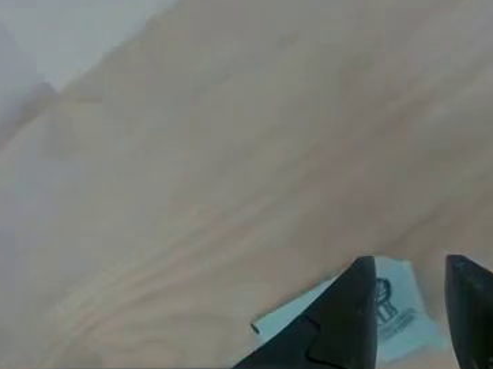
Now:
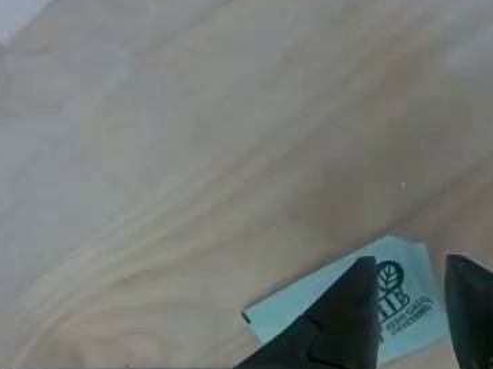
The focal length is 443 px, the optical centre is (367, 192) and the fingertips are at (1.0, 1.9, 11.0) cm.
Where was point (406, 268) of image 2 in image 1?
[394, 284]
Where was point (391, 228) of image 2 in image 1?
[381, 249]
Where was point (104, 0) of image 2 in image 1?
[148, 61]
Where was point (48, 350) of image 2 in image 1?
[73, 358]
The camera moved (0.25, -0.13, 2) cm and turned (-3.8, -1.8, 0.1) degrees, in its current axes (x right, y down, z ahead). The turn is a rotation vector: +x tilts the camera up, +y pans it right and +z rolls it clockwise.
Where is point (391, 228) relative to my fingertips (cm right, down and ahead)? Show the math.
Match in image 1: (381, 249)
Lens distortion: small
Without the rotation = (381, 249) rotated by (3.8, 1.8, -0.1) degrees = (395, 219)
Disparity in y = 219 - 228 = -9 px, too small to triangulate
Depth by eye ≈ 11.3 cm
Right of the camera = (x - centre x) × depth / focal length = (391 - 367) × 11.3 / 443 = 0.6 cm
Down from the camera = (y - centre y) × depth / focal length = (228 - 192) × 11.3 / 443 = 0.9 cm
Offset = (right, down, depth) - fingertips = (0.6, 0.9, 11.3) - (1.0, 1.9, 11.0) = (-0.4, -1.0, 0.3) cm
Would closing now pinch that exact spot? maybe
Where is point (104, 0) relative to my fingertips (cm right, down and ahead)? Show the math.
Match in image 1: (148, 61)
Lens distortion: small
Without the rotation = (148, 61) rotated by (3.8, 1.8, -0.1) degrees = (160, 31)
Disparity in x = 160 - 104 = 56 px
Pixels from centre = 160 - 367 = -207 px
Depth = (focal length × move right - pixels from centre × move ahead) / disparity = (443 × 0.25 - (-207) × 2) / 56 = (110.75 - (-414)) / 56 = 524.75 / 56 = 9.4 cm
Right of the camera = (x - centre x) × depth / focal length = (104 - 367) × 9.4 / 443 = -5.6 cm
Down from the camera = (y - centre y) × depth / focal length = (0 - 192) × 9.4 / 443 = -4.1 cm
Offset = (right, down, depth) - fingertips = (-5.6, -4.1, 9.4) - (1.0, 1.9, 11.0) = (-6.6, -6.0, -1.6) cm
Would closing now pinch that exact spot? no
